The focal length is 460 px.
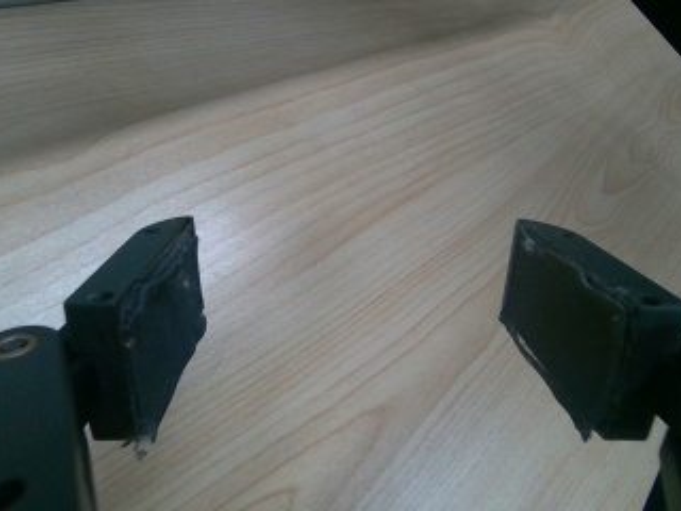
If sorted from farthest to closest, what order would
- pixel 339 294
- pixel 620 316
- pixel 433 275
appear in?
pixel 433 275 > pixel 339 294 > pixel 620 316

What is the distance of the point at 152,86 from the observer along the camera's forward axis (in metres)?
0.169

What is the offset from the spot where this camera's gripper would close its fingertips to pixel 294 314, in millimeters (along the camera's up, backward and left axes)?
(-24, -48, 17)

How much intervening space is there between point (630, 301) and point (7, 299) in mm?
143

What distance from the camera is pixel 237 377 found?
0.138m

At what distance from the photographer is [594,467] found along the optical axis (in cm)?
18.6

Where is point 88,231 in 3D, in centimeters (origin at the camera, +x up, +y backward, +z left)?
(0.7, -13.6, 7.6)

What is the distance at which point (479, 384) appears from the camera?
0.178m

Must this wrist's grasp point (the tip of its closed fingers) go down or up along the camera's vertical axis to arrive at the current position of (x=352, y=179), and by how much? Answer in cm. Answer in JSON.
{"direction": "up", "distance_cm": 2.7}

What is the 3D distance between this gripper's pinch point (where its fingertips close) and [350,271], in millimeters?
66

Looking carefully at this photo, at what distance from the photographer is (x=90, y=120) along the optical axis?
0.152 meters

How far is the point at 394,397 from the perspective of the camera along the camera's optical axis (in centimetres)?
15.9

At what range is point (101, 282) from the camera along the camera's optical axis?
73mm

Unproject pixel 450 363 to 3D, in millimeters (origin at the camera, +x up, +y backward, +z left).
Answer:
(-41, -176, -41)

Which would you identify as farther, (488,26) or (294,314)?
(488,26)

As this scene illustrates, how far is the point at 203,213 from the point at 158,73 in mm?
62

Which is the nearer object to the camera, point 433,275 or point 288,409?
point 288,409

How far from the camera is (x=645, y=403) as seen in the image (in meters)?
0.078

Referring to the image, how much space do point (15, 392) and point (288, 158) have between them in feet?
0.454

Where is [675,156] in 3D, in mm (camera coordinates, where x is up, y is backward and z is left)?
(74, -350, -250)

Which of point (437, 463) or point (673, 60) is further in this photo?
point (673, 60)

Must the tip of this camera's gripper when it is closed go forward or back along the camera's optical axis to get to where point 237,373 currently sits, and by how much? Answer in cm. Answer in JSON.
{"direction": "forward", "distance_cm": 3.1}

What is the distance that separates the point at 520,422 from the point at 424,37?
21.0 cm

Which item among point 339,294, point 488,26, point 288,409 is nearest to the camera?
point 288,409

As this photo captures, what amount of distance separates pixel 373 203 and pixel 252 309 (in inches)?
2.86

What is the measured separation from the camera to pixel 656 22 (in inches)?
19.18
